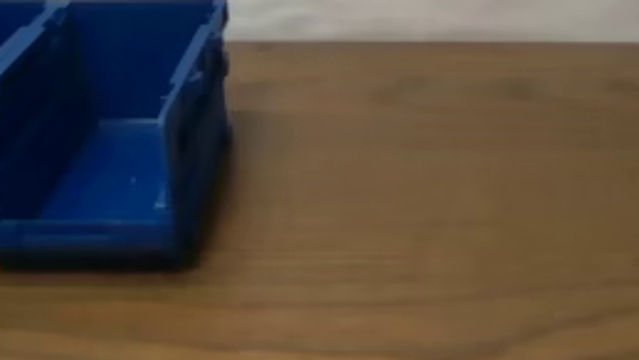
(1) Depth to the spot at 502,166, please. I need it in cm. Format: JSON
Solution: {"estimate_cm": 44.8}
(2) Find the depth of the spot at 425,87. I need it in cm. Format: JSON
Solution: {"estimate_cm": 53.3}
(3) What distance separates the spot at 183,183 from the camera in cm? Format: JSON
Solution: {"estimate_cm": 38.4}
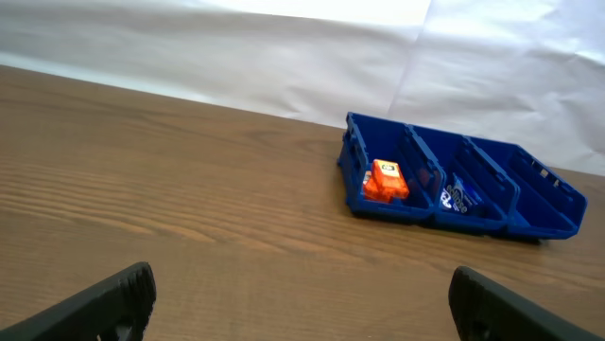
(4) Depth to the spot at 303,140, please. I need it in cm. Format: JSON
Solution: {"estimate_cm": 55.6}
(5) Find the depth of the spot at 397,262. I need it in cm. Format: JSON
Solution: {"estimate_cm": 34.2}
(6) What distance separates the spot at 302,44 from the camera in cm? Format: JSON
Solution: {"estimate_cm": 55.0}
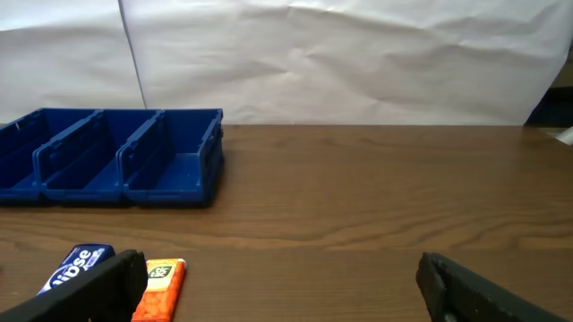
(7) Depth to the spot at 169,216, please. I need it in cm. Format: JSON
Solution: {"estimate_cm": 35.8}
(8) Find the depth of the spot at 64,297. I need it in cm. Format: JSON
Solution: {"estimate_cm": 6.4}
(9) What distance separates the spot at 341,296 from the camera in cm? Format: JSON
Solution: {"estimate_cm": 26.8}
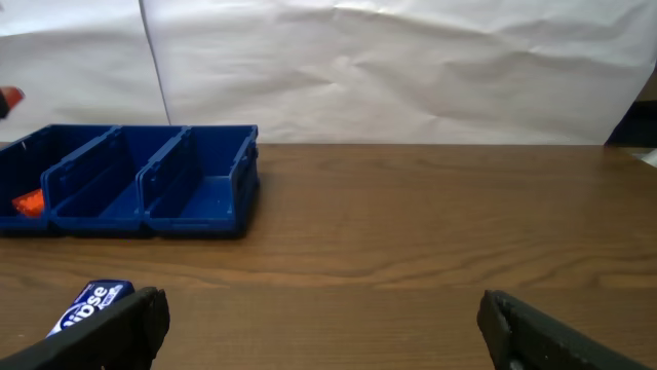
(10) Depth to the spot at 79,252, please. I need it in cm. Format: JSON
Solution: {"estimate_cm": 35.2}
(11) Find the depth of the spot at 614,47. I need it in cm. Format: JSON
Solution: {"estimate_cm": 53.1}
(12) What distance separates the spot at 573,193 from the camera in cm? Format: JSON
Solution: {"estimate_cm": 46.8}
